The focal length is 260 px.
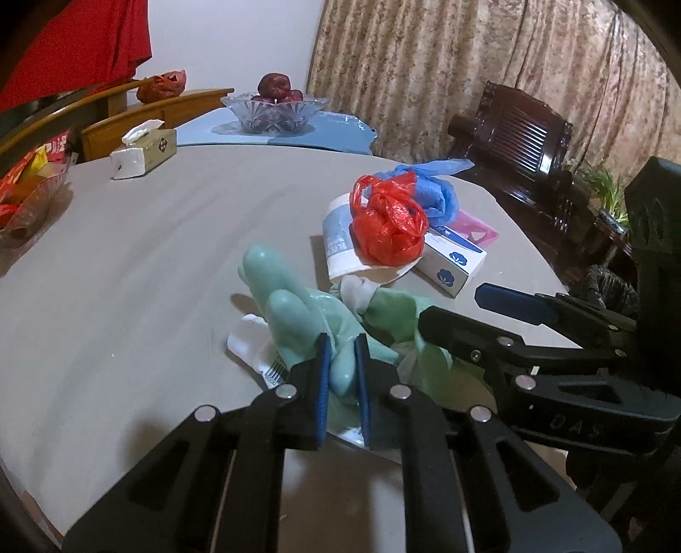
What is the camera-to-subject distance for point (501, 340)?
0.086m

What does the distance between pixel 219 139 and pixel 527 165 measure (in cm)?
182.3

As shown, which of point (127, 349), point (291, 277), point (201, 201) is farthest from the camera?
point (201, 201)

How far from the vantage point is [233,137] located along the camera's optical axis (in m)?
0.480

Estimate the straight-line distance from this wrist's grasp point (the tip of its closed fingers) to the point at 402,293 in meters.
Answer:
0.057

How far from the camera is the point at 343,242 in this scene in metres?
0.205

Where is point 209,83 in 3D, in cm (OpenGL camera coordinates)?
(-86.7, 127.0, -117.3)

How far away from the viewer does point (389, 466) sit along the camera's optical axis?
0.116 m

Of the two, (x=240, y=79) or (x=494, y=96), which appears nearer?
(x=494, y=96)

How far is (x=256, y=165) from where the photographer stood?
375mm

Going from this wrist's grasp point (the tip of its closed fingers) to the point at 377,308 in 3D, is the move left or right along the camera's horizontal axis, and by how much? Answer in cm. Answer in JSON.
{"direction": "right", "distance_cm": 2.2}

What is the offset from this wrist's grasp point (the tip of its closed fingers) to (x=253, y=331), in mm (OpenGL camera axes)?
(-52, 4, -14)

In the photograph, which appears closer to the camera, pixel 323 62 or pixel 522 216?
pixel 522 216

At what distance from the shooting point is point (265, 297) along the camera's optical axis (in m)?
0.104

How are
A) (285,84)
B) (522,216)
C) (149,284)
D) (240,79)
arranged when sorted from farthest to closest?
(240,79) > (522,216) > (285,84) > (149,284)

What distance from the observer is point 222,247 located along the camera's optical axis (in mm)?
222

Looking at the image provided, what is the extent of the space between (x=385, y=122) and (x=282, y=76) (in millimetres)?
1778

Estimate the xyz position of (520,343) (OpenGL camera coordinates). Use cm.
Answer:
(6.8, -2.5, -8.1)

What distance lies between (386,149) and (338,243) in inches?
87.07

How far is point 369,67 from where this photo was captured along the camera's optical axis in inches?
65.98

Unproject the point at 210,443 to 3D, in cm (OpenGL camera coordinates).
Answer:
(-3.5, -4.4, -5.3)

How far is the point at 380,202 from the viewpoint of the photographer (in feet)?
0.620

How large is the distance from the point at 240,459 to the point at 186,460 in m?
0.015

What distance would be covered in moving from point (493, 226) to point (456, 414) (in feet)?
1.249

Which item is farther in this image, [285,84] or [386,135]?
[386,135]

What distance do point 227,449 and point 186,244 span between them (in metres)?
0.213

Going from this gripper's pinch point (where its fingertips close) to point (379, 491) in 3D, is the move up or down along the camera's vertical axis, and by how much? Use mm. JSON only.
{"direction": "down", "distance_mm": 79}
